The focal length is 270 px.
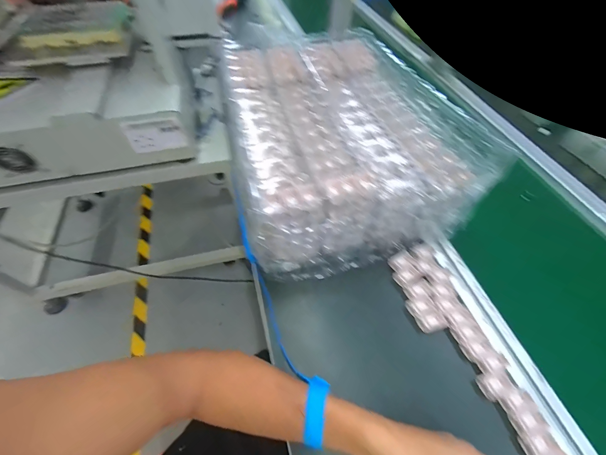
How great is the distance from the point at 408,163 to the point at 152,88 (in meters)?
0.689

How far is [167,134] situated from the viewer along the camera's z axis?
0.634 metres

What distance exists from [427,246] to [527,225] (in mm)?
198

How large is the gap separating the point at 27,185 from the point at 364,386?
856 millimetres

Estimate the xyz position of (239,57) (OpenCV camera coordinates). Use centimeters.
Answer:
(-12.8, -34.5, 53.9)

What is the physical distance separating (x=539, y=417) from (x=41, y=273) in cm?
143.1

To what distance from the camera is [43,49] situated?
2.048 ft

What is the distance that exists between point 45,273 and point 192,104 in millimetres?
867

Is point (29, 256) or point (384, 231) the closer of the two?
point (384, 231)

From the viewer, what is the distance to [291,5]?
172.5cm

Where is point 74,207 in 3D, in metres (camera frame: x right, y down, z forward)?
(-1.178, -0.102, 1.370)

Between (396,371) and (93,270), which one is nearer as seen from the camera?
(396,371)

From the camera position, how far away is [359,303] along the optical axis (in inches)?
16.36

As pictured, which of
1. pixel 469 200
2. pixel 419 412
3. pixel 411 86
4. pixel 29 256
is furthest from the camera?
pixel 29 256

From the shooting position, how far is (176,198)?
1.416 metres

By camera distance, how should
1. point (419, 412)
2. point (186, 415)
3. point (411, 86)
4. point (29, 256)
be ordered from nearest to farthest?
point (186, 415) < point (419, 412) < point (411, 86) < point (29, 256)

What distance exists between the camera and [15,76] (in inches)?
24.74

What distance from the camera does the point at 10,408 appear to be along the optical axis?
0.543ft

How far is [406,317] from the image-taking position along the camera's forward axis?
0.397m

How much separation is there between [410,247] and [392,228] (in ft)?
0.208

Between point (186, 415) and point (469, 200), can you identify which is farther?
point (469, 200)

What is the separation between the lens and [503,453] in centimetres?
31.4

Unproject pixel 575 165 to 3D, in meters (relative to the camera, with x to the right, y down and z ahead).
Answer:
(0.633, -0.144, 0.616)
